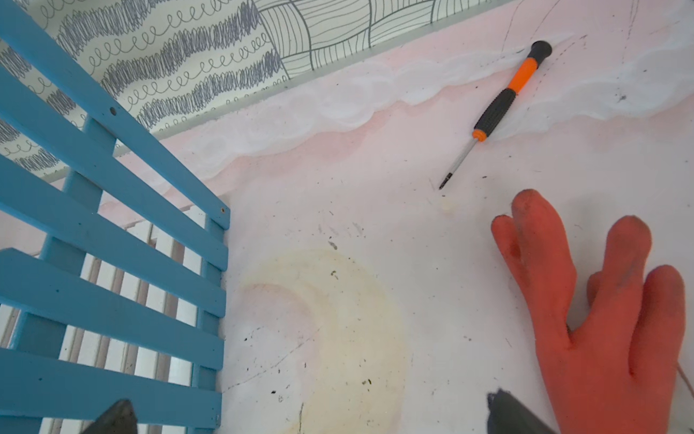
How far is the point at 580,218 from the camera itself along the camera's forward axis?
0.252 metres

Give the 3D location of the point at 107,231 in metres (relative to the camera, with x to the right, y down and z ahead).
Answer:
(-0.135, 0.007, 0.189)

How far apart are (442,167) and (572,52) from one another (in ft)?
0.461

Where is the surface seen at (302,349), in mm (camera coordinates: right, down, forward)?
(-33, 88, 257)

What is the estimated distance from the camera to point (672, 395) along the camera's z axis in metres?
0.180

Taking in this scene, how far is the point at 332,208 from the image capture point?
0.306 metres

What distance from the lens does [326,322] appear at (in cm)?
26.2

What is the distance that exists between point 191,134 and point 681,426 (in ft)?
1.437

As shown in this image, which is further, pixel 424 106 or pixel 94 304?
pixel 424 106

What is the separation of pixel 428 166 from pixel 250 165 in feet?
0.565

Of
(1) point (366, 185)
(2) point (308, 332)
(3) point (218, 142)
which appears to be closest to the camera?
(2) point (308, 332)

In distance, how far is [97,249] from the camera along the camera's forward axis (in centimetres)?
18.2

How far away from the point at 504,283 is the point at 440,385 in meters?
0.073

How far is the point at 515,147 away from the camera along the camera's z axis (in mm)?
289

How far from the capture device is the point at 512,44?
0.336 metres

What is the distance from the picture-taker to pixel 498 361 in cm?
22.6

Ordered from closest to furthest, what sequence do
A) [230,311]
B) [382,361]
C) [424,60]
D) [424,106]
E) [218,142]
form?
[382,361] → [230,311] → [424,106] → [424,60] → [218,142]

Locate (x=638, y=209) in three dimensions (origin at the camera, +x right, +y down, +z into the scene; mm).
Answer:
(179, -4, 246)

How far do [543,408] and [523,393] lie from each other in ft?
0.035

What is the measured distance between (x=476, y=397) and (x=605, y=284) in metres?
0.089

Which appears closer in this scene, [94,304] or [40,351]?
[40,351]

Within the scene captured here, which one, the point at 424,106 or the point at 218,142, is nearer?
the point at 424,106

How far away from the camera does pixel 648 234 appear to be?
197 mm
